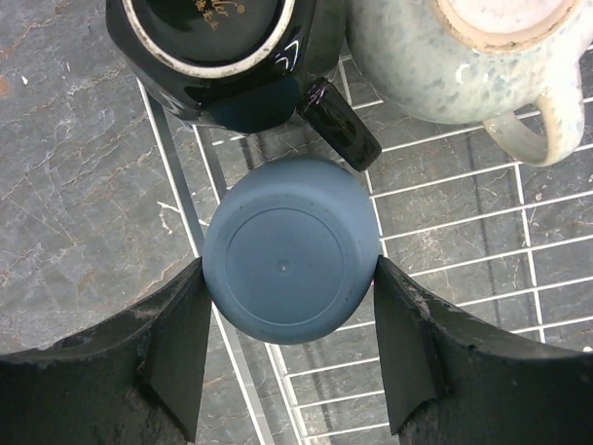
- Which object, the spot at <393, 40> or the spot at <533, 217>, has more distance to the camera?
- My answer is the spot at <533, 217>.
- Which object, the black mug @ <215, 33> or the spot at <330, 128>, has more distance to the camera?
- My answer is the spot at <330, 128>.
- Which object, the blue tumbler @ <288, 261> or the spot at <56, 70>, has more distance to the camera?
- My answer is the spot at <56, 70>.
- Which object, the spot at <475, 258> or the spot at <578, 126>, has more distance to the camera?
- My answer is the spot at <475, 258>.
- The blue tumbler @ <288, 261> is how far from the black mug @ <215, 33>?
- Around 6.7 centimeters.
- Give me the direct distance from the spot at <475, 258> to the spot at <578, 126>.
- Around 14.5 centimeters, point to point.
